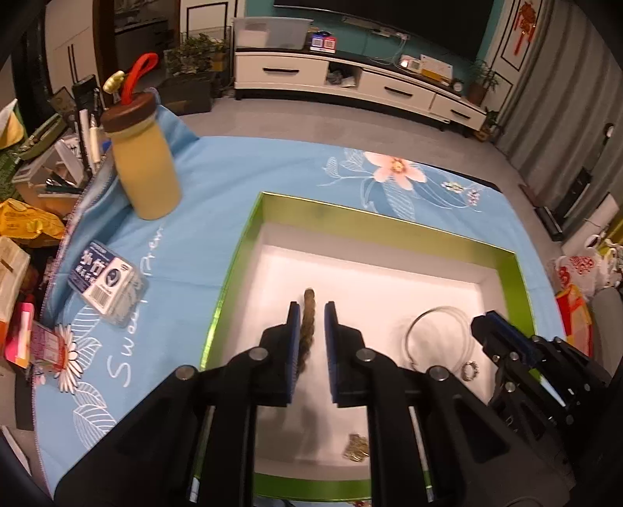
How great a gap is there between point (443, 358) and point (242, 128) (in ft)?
4.52

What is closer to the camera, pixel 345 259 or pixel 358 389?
pixel 358 389

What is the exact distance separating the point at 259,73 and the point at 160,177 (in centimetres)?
148.3

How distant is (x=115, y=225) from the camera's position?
0.21m

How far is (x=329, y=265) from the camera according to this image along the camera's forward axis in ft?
0.78

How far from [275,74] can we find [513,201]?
76.29 inches

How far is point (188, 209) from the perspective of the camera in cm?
25.7

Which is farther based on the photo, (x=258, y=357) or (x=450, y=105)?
(x=450, y=105)

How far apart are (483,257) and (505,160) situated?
2606 millimetres

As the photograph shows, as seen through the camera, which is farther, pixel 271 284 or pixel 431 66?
pixel 431 66

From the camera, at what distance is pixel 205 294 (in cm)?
20.4

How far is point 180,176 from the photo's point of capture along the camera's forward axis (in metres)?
0.29

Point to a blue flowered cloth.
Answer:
[234, 172]

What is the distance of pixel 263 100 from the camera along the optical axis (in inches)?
57.02

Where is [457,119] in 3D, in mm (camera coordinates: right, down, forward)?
(1230, -1074, 1523)

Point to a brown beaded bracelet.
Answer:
(308,324)

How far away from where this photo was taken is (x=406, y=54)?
1.33 meters

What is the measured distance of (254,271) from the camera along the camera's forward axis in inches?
8.36

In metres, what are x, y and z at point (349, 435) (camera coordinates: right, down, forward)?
(0.031, 0.153, 0.149)
